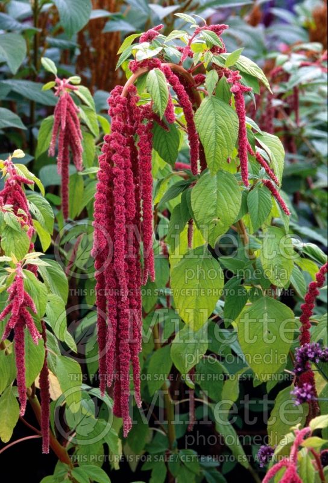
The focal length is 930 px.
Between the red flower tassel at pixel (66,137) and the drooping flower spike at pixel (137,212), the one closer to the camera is the drooping flower spike.
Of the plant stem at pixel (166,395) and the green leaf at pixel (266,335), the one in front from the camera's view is the green leaf.
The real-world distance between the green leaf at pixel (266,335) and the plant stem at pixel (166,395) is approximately 0.34 m.
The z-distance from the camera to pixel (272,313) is 1.30 m.
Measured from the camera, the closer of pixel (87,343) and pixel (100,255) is pixel (100,255).
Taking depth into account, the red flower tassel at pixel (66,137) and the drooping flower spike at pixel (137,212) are 0.31 m apart.
